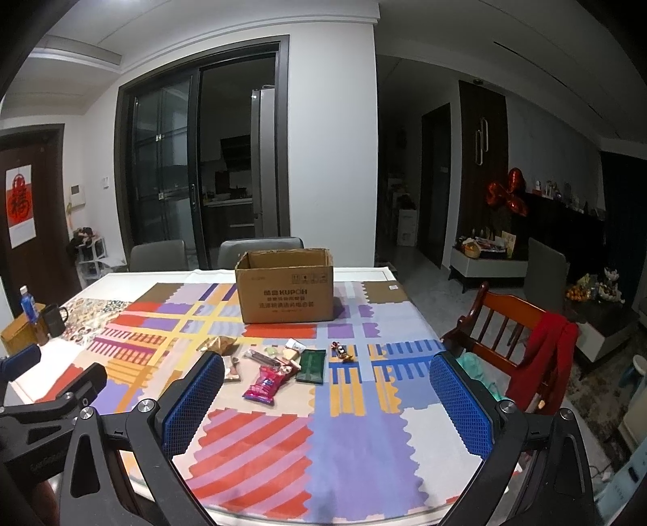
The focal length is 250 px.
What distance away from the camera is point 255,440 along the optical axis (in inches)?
12.60

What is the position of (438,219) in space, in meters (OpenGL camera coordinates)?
(1.474, 0.780, -3.015)

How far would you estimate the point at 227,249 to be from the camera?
100.7cm

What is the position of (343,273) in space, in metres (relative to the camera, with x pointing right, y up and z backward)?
(0.061, 0.019, -0.943)

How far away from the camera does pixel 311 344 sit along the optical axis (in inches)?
21.76

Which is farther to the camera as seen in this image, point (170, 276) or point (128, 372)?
point (170, 276)

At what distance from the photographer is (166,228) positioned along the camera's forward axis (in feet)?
5.830

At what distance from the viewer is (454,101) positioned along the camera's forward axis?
2.014 metres

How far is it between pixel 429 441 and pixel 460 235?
2656 millimetres

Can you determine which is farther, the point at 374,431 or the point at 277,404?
the point at 277,404

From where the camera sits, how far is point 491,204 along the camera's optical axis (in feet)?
7.283

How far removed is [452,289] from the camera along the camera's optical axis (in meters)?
2.428

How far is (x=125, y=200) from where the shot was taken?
158.8cm

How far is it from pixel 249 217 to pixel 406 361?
3.552 m

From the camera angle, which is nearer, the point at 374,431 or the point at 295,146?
the point at 374,431

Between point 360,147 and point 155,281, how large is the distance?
4.699 ft

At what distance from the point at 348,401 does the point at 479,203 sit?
2.742 meters

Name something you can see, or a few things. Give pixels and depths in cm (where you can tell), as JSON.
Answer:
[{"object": "open brown cardboard box", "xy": [286, 285], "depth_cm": 58.5}, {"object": "red wrapped candy", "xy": [264, 386], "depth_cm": 40.2}, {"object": "red garment", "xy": [538, 347]}, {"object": "dark green packet", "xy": [312, 365], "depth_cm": 47.6}, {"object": "gold foil packet", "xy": [218, 344], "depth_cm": 49.3}]
